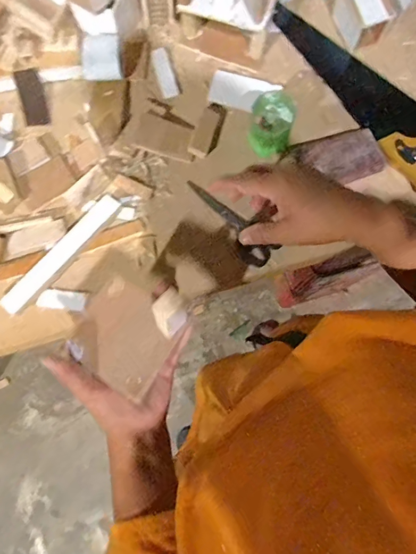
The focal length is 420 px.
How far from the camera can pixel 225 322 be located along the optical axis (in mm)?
1400

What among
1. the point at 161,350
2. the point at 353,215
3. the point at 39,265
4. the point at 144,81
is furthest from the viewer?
the point at 144,81

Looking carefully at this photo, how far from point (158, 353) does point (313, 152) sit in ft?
1.13

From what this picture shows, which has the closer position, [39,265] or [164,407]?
[164,407]

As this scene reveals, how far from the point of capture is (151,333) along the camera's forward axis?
445mm

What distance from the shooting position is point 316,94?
608 millimetres

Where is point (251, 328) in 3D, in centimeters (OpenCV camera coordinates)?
(14.9, 17.7, 142.2)

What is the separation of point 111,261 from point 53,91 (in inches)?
11.15

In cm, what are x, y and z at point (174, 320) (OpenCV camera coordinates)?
(-3.5, 4.6, 43.7)

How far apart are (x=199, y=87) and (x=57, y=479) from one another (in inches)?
50.49

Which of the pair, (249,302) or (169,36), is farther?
(249,302)

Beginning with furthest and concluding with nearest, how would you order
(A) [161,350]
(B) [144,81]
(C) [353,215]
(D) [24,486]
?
(D) [24,486] → (B) [144,81] → (A) [161,350] → (C) [353,215]

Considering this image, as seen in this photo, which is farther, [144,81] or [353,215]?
[144,81]

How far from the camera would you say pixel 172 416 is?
4.357 ft

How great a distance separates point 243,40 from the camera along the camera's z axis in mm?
632

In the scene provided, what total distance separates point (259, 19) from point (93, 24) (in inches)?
9.60

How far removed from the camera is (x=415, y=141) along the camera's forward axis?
0.58 metres

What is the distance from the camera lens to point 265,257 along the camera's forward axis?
57.3 cm

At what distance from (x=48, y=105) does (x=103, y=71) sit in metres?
0.10

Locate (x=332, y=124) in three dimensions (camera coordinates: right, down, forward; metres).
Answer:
(0.181, -0.221, 0.607)

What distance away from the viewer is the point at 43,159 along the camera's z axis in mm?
593

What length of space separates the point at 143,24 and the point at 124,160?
0.729 ft

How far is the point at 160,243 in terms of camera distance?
22.50 inches
